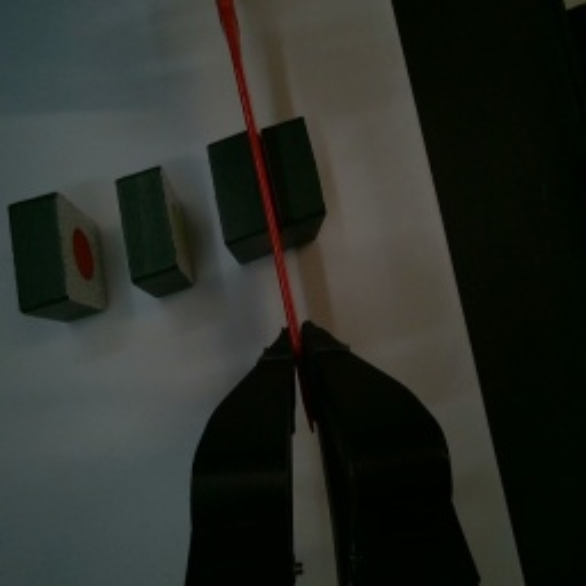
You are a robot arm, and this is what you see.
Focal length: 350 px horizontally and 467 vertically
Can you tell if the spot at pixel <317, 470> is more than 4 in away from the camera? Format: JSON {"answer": true}
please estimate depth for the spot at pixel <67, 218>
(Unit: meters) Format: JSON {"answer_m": 0.152}
